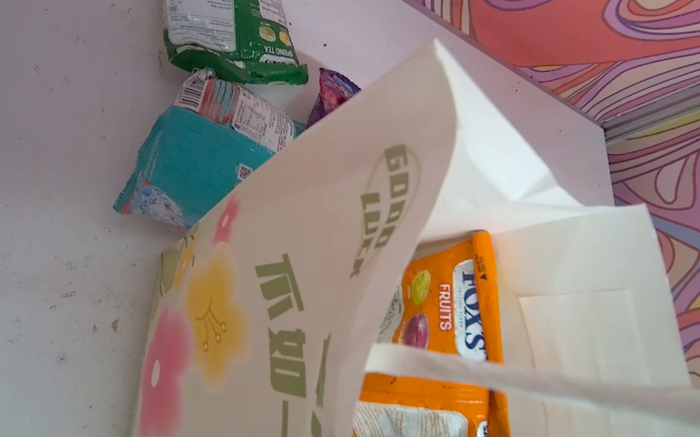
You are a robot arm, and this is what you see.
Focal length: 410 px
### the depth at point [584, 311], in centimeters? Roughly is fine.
Approximately 22 centimeters

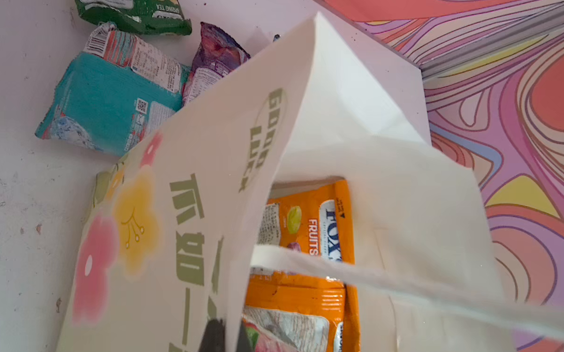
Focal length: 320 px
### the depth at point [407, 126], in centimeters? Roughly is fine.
Approximately 14 centimeters

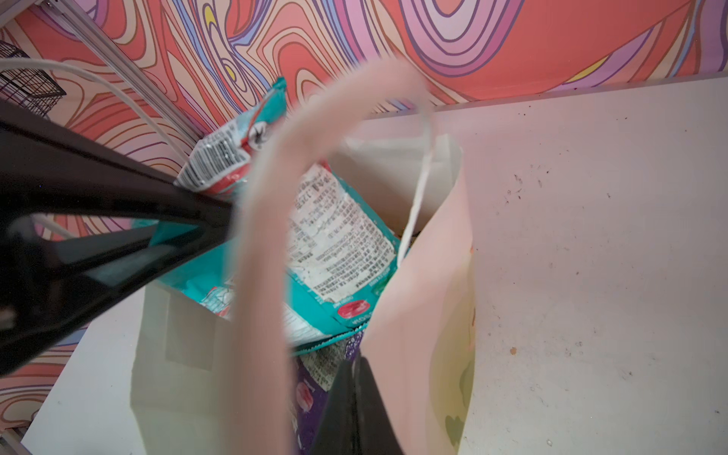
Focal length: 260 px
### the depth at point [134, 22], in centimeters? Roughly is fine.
Approximately 55 centimeters

